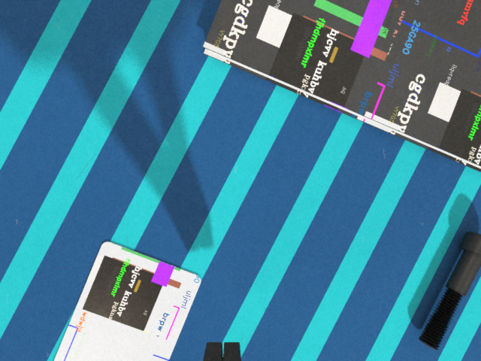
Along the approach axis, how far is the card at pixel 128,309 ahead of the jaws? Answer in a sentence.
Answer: The axial distance from the jaws to the card at pixel 128,309 is 1.1 inches.
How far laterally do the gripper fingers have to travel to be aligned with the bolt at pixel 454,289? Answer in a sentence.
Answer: Relative to the jaws, the side-to-side position of the bolt at pixel 454,289 is 4.7 inches right.
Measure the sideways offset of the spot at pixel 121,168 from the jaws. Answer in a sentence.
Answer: The TCP must translate sideways to align with the spot at pixel 121,168, by 2.1 inches left.
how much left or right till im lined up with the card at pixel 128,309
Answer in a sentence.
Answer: Relative to the jaws, the side-to-side position of the card at pixel 128,309 is 2.0 inches left.
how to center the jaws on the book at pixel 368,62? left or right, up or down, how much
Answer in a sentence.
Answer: To line the gripper up with the book at pixel 368,62, it should move 2.8 inches right and 4.6 inches up.
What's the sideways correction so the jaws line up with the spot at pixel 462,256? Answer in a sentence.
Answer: The left/right gap between the gripper fingers and the spot at pixel 462,256 measures 5.0 inches right.
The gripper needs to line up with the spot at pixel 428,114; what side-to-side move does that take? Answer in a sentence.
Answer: The TCP must translate sideways to align with the spot at pixel 428,114, by 4.1 inches right.
